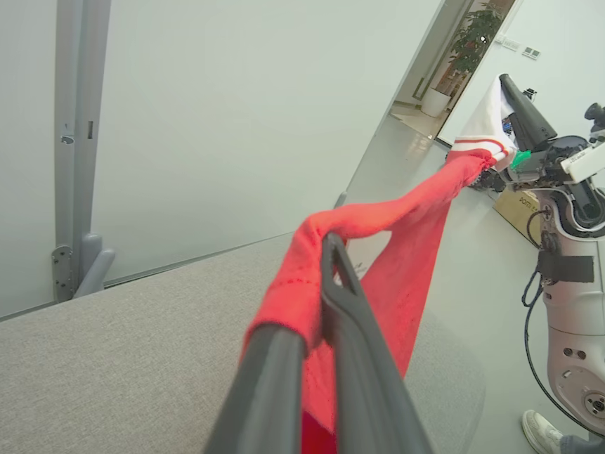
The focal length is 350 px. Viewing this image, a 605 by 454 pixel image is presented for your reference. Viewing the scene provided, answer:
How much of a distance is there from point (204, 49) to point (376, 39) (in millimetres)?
573

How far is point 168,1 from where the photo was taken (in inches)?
22.83

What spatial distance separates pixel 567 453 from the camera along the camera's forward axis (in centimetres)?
93.2

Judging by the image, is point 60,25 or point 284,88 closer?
point 60,25

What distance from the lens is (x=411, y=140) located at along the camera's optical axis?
428.9 cm

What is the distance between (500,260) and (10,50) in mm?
2567

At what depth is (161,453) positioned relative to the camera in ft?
1.18

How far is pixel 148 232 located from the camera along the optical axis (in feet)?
2.83

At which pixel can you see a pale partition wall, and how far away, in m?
(208, 124), 0.789 m

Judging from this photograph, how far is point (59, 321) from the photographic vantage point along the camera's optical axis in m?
0.45

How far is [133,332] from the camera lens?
46.7cm

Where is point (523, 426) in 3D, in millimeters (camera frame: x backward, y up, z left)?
(-1109, -665, -735)

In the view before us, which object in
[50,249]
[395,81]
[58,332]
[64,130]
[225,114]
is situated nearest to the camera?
[58,332]

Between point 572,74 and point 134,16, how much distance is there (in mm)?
4216

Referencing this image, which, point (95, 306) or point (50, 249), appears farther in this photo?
point (50, 249)

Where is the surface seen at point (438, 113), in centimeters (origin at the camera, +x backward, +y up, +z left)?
(-485.7, 161.9, -194.1)

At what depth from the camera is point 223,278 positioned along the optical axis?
2.007 ft

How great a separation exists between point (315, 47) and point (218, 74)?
28.4 cm
